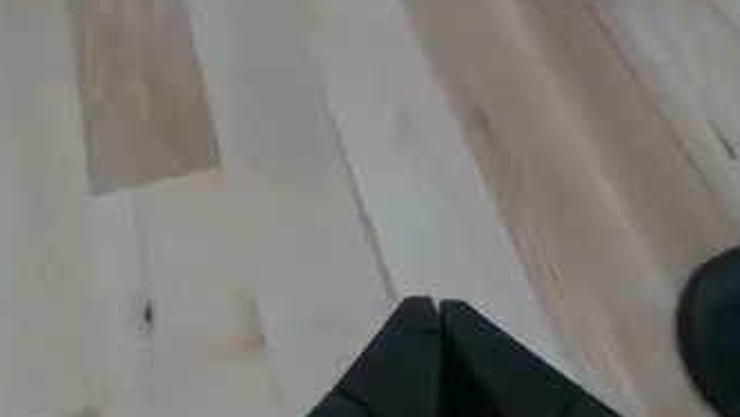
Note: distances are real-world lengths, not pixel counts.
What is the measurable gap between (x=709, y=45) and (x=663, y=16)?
0.074ft

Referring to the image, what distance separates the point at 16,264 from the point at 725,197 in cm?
24.3

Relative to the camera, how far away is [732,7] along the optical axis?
0.306 meters

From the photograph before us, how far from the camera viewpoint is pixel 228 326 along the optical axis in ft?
0.744

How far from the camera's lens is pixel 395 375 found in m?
0.078

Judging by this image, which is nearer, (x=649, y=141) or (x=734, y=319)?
(x=734, y=319)

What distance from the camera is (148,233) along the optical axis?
24.3 cm

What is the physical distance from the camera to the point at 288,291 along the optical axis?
23.4 centimetres

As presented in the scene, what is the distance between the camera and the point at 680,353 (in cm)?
22.6

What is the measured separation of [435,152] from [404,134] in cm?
1.4

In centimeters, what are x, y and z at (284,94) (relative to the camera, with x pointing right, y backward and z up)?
(-3.2, -27.5, 4.3)

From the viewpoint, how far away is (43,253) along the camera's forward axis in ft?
0.780

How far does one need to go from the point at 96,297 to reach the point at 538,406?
189 mm

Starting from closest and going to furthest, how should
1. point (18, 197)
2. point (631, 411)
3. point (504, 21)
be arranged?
point (631, 411)
point (18, 197)
point (504, 21)

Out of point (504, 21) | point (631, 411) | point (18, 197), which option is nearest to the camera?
point (631, 411)

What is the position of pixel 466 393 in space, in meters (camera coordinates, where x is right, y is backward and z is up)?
(0.011, -0.083, -0.021)

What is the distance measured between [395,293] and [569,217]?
0.220 ft

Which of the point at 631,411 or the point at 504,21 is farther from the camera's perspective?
the point at 504,21

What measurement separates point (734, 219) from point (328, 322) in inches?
5.72

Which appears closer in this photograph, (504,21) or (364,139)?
(364,139)

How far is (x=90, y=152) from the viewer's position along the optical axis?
259mm

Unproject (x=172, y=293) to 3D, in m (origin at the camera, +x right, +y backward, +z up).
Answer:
(-0.063, -0.232, -0.027)

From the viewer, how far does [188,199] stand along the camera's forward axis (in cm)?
25.0
